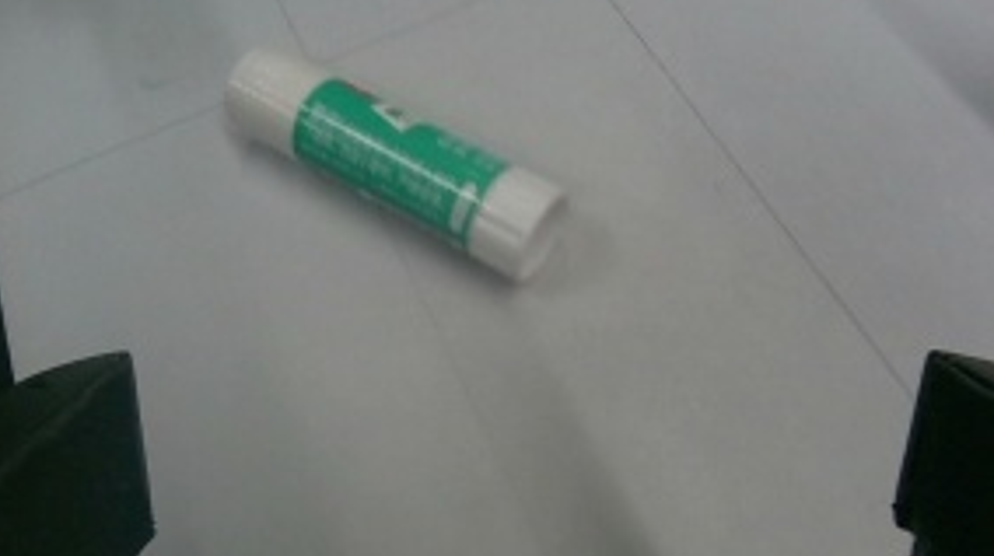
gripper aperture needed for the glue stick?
2.2 cm

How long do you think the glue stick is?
9.7 cm

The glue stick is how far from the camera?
18.6 cm

